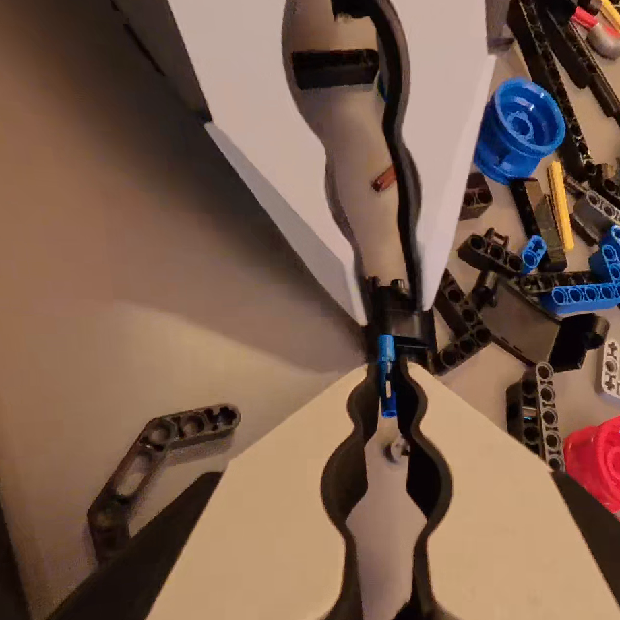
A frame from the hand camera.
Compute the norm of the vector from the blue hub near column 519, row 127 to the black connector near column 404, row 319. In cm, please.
10.1cm

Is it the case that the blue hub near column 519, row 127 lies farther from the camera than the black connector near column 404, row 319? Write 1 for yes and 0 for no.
1

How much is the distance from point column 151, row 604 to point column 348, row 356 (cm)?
10.8cm

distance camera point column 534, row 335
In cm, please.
18.6cm

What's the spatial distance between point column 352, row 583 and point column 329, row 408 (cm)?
4.4cm

